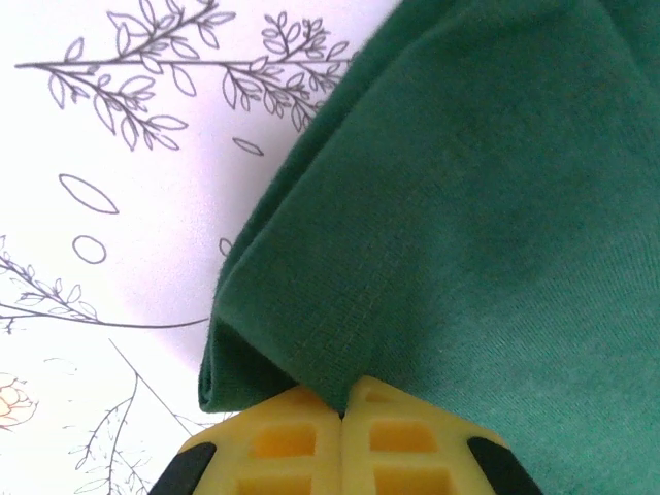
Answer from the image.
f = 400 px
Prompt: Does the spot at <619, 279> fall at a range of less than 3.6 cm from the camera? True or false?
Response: false

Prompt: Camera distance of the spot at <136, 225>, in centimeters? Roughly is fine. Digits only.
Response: 8

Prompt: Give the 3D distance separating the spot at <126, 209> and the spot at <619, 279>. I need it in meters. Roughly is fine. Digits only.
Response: 0.10

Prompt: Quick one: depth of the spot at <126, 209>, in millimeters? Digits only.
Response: 76

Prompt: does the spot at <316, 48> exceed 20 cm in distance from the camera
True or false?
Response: false

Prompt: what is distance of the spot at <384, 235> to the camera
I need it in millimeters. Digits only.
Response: 75

